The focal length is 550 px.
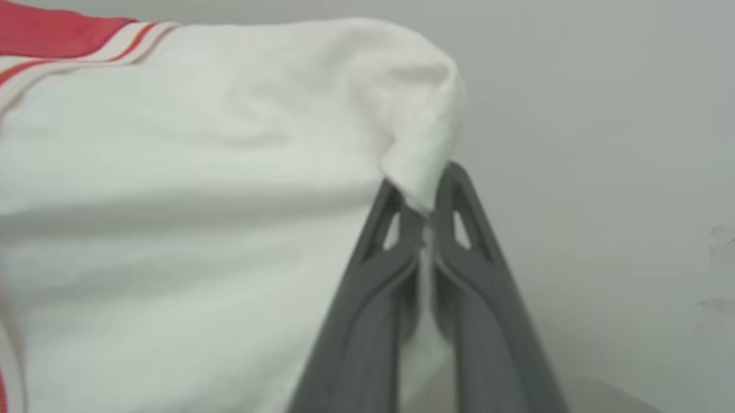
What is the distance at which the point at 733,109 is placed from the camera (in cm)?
47.8

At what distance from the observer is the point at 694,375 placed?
2.232 feet

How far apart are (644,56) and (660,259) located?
0.801ft

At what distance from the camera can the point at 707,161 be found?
0.517m

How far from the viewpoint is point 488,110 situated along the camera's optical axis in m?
0.562

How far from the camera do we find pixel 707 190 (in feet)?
1.752

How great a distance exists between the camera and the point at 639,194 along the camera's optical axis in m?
0.562

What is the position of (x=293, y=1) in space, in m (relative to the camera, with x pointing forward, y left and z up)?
(0.565, 0.077, 0.215)

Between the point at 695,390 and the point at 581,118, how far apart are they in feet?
1.377

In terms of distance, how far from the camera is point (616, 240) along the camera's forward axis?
23.76 inches

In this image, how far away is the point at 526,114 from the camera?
552mm

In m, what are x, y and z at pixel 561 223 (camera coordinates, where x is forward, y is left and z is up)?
(0.615, -0.222, -0.019)

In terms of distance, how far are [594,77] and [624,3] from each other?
75mm

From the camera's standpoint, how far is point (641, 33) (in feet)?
1.531

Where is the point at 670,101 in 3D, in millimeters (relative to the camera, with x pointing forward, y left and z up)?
(493, -292, 100)
